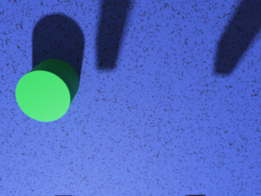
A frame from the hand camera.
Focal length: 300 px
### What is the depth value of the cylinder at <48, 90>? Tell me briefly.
Somewhere near 160 mm.

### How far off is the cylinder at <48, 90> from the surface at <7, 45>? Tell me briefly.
44 mm

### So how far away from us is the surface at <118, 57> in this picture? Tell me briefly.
Roughly 179 mm.

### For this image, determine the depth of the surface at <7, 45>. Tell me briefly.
Its depth is about 179 mm.

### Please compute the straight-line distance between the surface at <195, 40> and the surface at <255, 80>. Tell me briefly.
46 mm or so.

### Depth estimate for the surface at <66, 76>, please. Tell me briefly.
165 mm, roughly.

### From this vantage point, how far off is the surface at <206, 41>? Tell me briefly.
I'd estimate 175 mm.

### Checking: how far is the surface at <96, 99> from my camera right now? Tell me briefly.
I'd say 189 mm.

